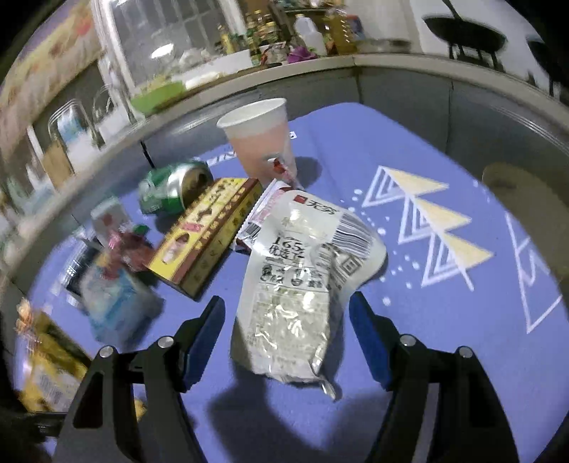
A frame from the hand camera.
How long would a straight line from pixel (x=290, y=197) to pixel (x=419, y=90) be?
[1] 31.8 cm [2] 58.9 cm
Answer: 2
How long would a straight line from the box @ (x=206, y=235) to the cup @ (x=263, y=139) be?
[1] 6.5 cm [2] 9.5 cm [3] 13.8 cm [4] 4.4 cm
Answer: 2
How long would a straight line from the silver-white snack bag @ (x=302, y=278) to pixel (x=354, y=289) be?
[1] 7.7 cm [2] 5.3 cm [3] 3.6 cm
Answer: 3
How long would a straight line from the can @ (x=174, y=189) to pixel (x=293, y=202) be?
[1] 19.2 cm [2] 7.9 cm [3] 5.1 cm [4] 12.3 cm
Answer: 4
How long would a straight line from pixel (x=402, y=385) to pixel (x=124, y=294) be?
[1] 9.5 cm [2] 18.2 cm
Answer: 2
